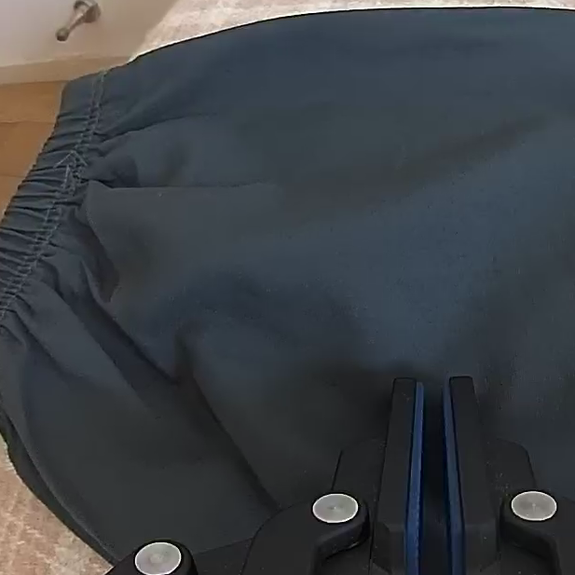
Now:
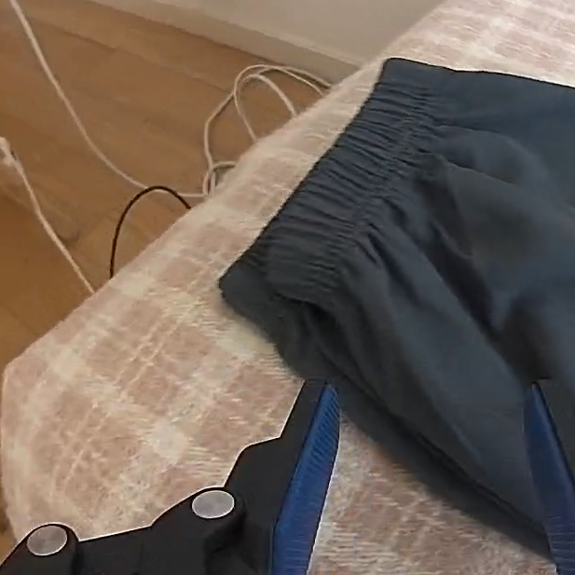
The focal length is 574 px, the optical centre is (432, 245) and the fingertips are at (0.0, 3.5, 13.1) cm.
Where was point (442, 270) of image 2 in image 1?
[93, 326]
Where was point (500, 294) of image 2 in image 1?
[150, 337]
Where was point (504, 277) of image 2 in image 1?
[143, 317]
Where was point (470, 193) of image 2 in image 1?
[111, 220]
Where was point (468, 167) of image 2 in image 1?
[119, 184]
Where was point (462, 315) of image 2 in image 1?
[106, 378]
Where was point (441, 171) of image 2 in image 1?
[85, 203]
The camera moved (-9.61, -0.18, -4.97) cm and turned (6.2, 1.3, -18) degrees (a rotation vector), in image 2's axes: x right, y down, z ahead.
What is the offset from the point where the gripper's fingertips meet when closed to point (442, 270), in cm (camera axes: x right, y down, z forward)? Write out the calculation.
Same point in image 1: (93, 326)
Lens distortion: too large to triangulate
Depth ~ 17.2 cm
Right of the camera = (x - centre x) * depth / focal length = (442 - 432) * 17.2 / 574 = 0.3 cm
Down from the camera = (y - centre y) * depth / focal length = (270 - 245) * 17.2 / 574 = 0.7 cm
Offset = (right, down, depth) - fingertips = (0.3, 0.7, 17.2) - (0.0, 3.5, 13.1) = (0.3, -2.8, 4.1) cm
Is that point where the fingertips would close? no
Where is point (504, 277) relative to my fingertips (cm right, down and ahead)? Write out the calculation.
Same point in image 1: (143, 317)
Lens distortion: significant, but it mostly cancels in the depth
Without the rotation = (143, 317) rotated by (-6.2, -1.3, 18) degrees = (105, 283)
Shift in x = 105 - 504 = -399 px
Pixels from centre = 105 - 432 = -327 px
Depth = (focal length * move right - pixels from centre * move ahead) / shift = (574 * (-9.61) - (-327) * (-4.97)) / (-399) = (-5516.14 - 1625.19) / (-399) = -7141.33 / (-399) = 17.9 cm
Right of the camera = (x - centre x) * depth / focal length = (504 - 432) * 17.9 / 574 = 2.2 cm
Down from the camera = (y - centre y) * depth / focal length = (277 - 245) * 17.9 / 574 = 1.0 cm
Offset = (right, down, depth) - fingertips = (2.2, 1.0, 17.9) - (0.0, 3.5, 13.1) = (2.2, -2.5, 4.8) cm
Is that point where the fingertips would close? no
